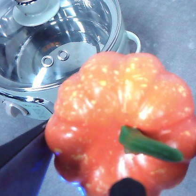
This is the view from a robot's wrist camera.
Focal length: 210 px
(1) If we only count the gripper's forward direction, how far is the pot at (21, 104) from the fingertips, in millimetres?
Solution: 164 mm.
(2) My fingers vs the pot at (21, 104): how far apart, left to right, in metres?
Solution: Left: 0.149 m.
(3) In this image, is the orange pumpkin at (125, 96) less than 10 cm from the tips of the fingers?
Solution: Yes.
